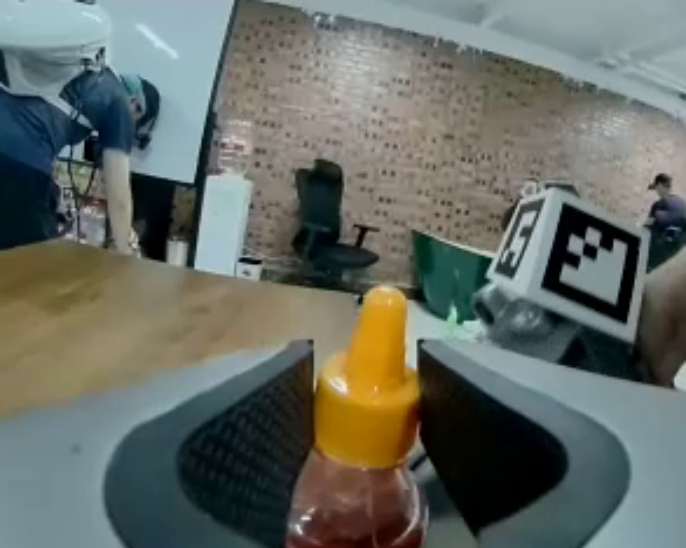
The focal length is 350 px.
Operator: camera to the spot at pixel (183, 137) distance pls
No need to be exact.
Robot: About 138 centimeters.
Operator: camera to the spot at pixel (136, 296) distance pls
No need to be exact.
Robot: About 51 centimeters.
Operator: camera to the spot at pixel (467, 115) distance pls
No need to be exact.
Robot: About 314 centimeters.
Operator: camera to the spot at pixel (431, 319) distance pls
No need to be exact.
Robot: About 302 centimeters.
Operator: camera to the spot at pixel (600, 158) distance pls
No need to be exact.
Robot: About 337 centimeters.
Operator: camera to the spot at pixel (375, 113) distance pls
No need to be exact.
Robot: About 307 centimeters.
